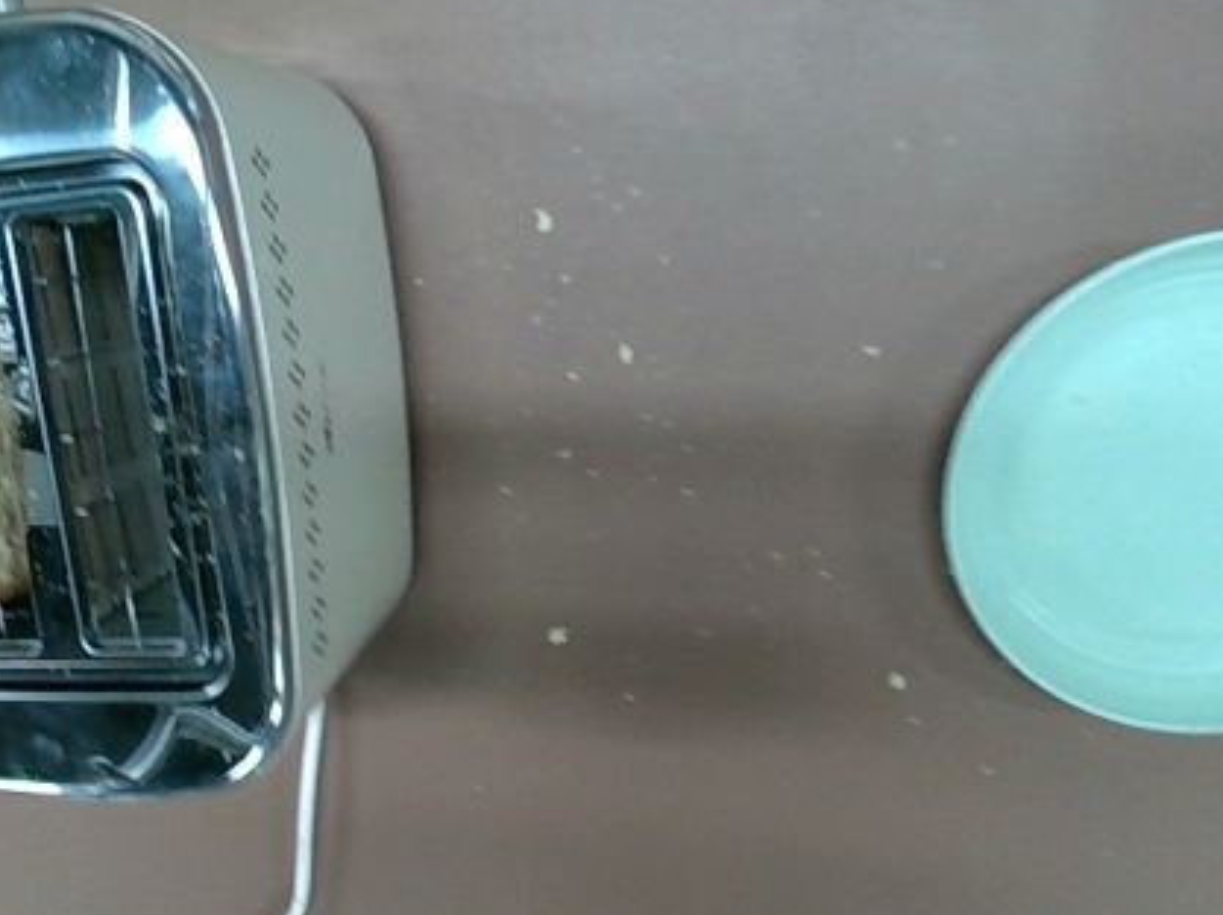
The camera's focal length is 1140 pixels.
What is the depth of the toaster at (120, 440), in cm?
34.4
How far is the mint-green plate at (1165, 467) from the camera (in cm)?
46.0
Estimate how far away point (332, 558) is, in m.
0.400
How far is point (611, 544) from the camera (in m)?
0.508
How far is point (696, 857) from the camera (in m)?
0.543
